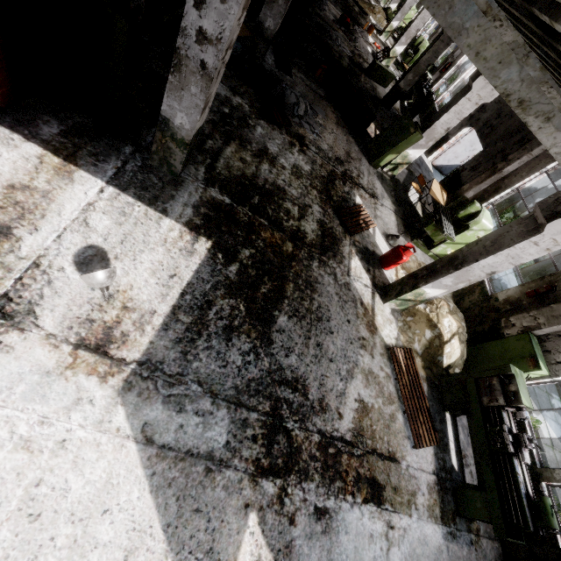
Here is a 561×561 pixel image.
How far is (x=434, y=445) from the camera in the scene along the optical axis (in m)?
5.88

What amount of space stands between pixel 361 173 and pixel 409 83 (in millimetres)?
7421

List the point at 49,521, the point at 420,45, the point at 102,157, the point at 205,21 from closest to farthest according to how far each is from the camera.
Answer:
the point at 49,521
the point at 205,21
the point at 102,157
the point at 420,45

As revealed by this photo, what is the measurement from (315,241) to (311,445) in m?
4.20

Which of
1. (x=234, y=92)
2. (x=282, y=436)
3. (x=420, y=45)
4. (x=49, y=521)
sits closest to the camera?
(x=49, y=521)

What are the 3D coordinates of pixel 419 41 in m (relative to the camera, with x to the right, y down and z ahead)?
(9.18, -15.78, 18.53)

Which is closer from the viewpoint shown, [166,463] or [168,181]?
[166,463]

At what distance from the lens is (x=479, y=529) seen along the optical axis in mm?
5555

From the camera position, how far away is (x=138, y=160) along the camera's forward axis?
4.99m

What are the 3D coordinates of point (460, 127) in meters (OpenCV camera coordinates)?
(8.43, -7.16, 13.12)

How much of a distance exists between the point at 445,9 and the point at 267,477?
235 inches

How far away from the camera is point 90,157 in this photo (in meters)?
4.54

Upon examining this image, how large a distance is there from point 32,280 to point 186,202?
259 cm

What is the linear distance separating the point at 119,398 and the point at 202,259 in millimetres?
2384

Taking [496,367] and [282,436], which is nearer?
[282,436]

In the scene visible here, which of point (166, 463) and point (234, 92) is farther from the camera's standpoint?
point (234, 92)

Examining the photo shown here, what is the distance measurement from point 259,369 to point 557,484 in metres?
6.34

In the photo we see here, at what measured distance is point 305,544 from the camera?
380 cm

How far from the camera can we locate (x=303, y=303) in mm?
5633

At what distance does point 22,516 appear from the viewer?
2633mm

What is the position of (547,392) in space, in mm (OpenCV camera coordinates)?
(9709, 4065, 10203)

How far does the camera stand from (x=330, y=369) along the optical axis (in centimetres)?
529

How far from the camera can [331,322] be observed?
583 cm
